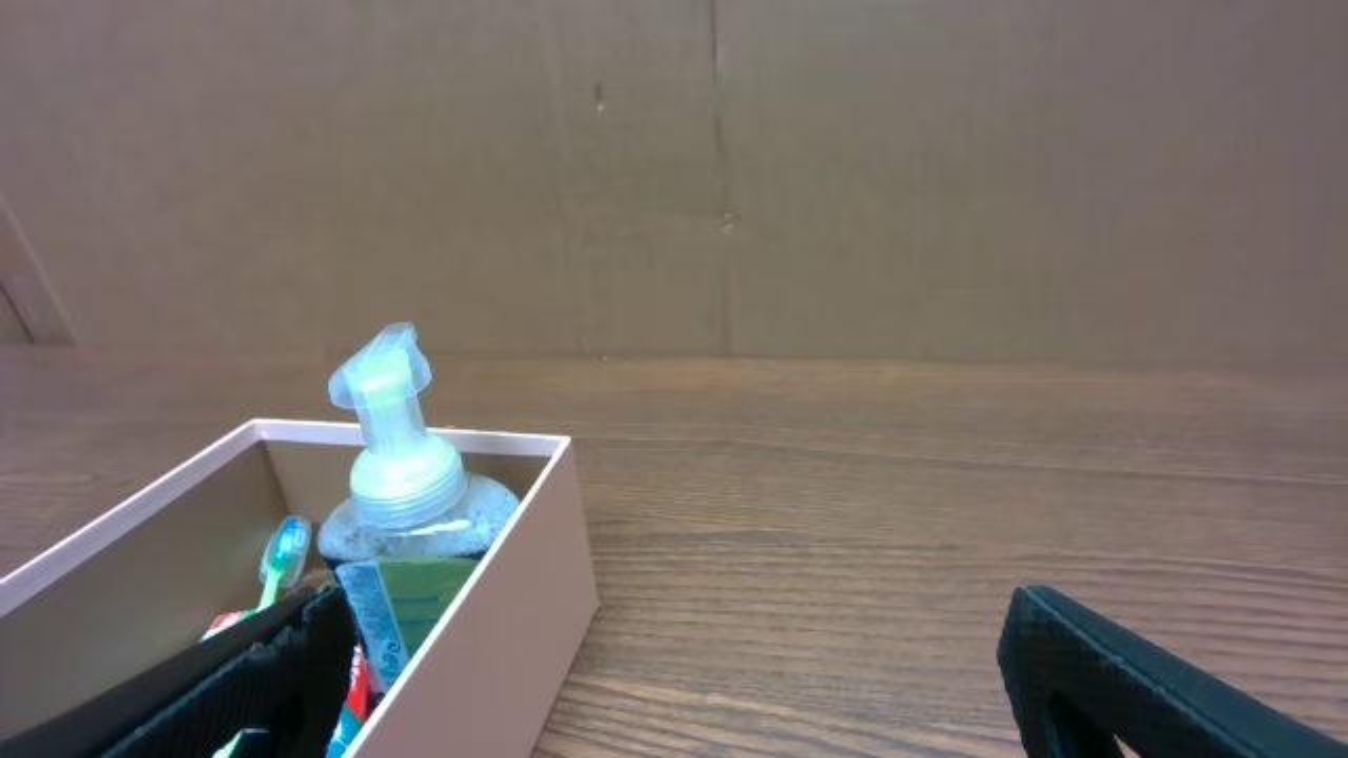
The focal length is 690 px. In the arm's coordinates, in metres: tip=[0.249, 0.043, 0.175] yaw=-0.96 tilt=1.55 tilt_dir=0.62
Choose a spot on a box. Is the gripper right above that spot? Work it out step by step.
Box: pixel (114, 599)
Going straight down, the gripper lands: below the image
Gap right in the image ≈ -0.263 m
Gap up in the image ≈ 0.160 m
Image right, in the arm's axes = (cos(yaw), sin(yaw)) = (cos(-0.96), sin(-0.96)) = (0.574, -0.819)
Image up, in the arm's axes = (-sin(yaw), cos(yaw)) = (0.819, 0.574)
Move = gap right × image right + gap up × image up = -0.263 × (0.574, -0.819) + 0.160 × (0.819, 0.574) = (-0.020, 0.307) m
New position = tip + move = (0.249, 0.043) + (-0.020, 0.307) = (0.229, 0.350) m
Length of the move = √((-0.020)² + 0.307²) = 0.308 m
Lined up (within 0.02 m)? 0.308 ≥ 0.02, so no
